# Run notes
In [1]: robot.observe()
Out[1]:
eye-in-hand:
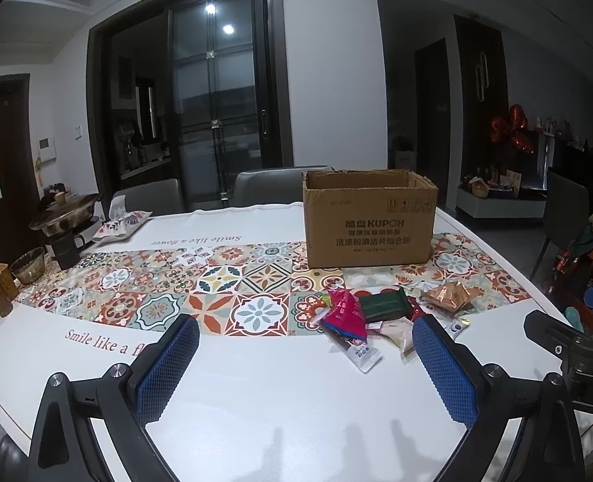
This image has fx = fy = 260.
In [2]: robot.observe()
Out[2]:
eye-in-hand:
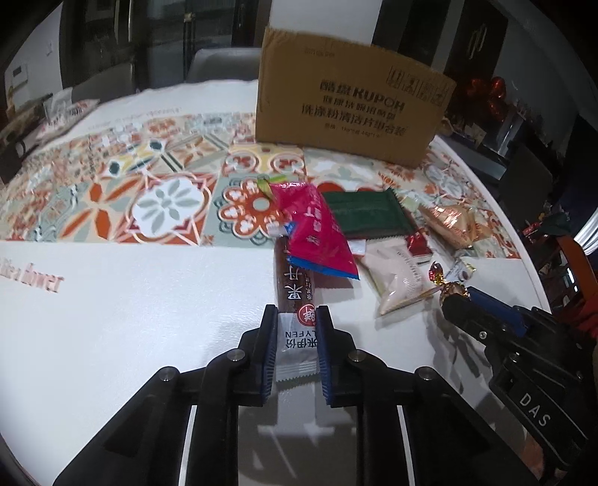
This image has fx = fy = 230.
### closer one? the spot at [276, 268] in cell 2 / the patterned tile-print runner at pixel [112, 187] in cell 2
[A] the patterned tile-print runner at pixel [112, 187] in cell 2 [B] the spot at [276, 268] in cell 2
[B] the spot at [276, 268] in cell 2

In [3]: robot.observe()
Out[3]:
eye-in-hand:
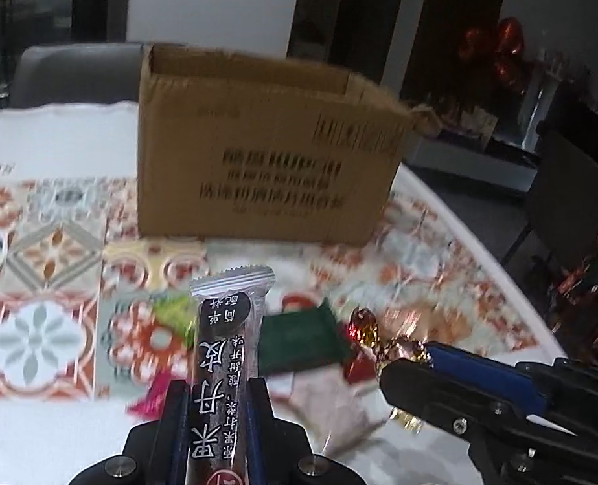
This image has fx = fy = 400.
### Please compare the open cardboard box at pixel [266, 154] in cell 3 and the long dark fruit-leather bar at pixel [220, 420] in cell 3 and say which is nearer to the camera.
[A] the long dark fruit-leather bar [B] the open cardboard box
[A] the long dark fruit-leather bar

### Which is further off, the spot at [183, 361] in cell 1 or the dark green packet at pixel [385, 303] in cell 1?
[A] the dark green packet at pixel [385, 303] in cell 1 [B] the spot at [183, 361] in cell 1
[A] the dark green packet at pixel [385, 303] in cell 1

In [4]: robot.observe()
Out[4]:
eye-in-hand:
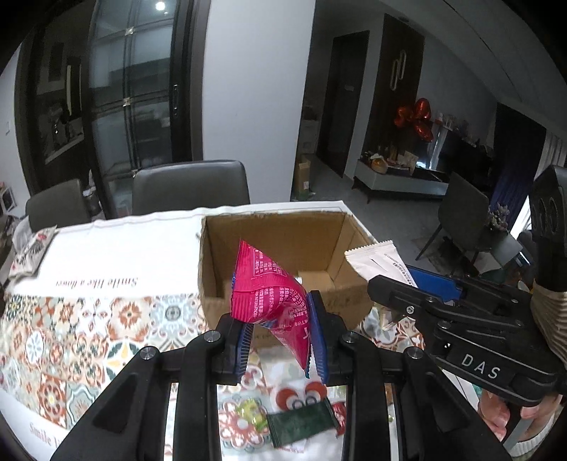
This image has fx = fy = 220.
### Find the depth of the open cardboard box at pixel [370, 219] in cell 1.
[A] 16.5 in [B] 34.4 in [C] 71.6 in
[A] 16.5 in

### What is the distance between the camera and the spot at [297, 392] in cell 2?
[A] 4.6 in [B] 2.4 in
[A] 4.6 in

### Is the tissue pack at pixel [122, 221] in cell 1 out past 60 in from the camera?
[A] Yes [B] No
[B] No

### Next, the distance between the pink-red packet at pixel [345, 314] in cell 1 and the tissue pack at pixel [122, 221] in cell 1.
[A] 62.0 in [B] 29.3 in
[B] 29.3 in

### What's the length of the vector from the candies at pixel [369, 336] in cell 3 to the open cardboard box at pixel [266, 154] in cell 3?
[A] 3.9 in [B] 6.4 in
[B] 6.4 in

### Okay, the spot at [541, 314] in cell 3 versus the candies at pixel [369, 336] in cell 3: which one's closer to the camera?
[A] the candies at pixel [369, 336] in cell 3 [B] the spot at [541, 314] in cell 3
[A] the candies at pixel [369, 336] in cell 3

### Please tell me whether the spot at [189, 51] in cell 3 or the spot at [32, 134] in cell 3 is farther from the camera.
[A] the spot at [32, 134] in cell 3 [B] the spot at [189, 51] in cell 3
[A] the spot at [32, 134] in cell 3

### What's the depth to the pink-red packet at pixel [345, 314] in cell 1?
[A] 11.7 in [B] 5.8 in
[A] 11.7 in

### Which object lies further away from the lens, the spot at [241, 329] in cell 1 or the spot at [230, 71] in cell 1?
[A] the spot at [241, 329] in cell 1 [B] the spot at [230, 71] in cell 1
[B] the spot at [230, 71] in cell 1

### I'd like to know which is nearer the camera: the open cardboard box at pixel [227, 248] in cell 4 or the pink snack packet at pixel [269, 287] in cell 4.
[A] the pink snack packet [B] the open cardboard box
[A] the pink snack packet

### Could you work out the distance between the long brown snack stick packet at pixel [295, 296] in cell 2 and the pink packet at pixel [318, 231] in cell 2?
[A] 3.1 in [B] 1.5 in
[B] 1.5 in

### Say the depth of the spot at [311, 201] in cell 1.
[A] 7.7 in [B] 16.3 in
[B] 16.3 in

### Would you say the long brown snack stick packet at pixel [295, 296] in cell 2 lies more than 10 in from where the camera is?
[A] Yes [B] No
[B] No

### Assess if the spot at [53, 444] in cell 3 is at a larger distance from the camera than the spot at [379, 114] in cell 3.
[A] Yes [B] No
[B] No

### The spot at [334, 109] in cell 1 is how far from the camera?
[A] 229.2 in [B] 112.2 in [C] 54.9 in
[C] 54.9 in

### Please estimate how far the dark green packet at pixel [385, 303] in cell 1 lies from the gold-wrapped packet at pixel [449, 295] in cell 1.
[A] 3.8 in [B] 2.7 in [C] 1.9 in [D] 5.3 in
[A] 3.8 in

